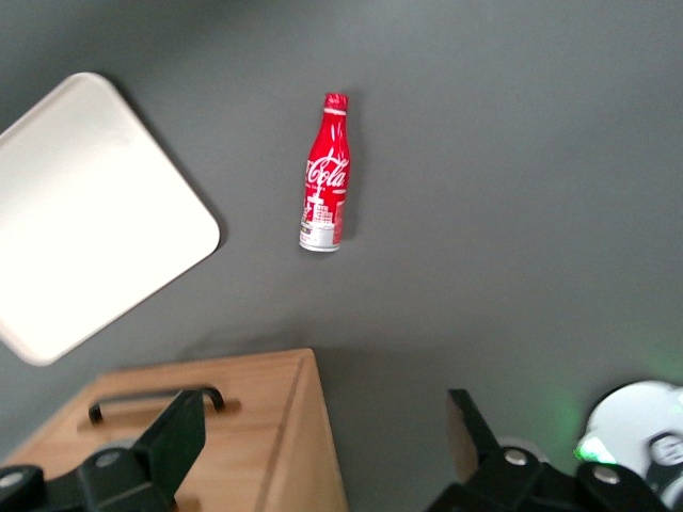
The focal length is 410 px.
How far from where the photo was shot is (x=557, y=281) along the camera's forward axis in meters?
0.55

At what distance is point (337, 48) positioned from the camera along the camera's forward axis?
1.571 ft

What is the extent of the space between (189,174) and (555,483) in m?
0.52

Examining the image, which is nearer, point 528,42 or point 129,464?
point 129,464

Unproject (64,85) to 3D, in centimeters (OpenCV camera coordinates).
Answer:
(-34.4, -20.9, 49.7)

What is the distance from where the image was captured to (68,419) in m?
0.49

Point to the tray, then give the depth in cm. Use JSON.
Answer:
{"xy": [85, 213], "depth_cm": 54.5}

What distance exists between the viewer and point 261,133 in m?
0.51

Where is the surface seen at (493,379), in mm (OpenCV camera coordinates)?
(213, 178, 593)

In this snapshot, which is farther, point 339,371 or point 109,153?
point 339,371

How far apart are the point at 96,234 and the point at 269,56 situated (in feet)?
1.08

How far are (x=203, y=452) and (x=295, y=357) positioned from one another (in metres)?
0.18

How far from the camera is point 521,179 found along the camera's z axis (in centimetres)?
51.5

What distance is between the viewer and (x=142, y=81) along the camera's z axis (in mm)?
495

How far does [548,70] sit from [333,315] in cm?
40.4

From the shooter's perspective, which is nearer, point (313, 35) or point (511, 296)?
point (313, 35)

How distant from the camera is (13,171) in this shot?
20.91 inches

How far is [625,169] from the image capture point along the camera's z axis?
0.51 meters
